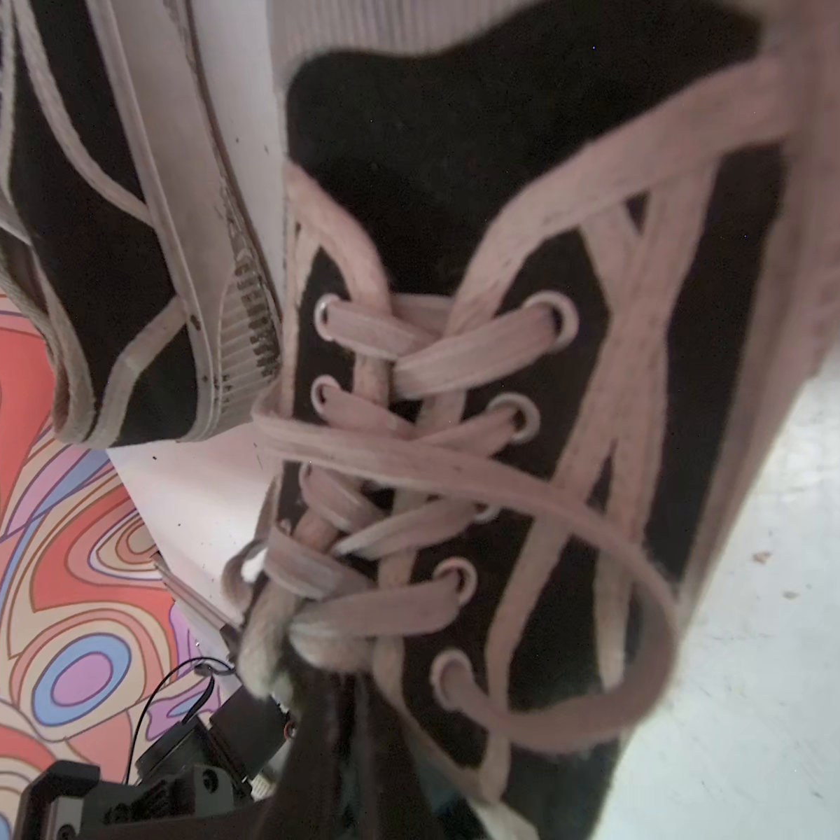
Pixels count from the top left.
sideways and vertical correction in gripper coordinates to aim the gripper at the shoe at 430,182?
Right: 0.5 in / up: 3.4 in.
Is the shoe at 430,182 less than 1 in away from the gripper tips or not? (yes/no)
No.
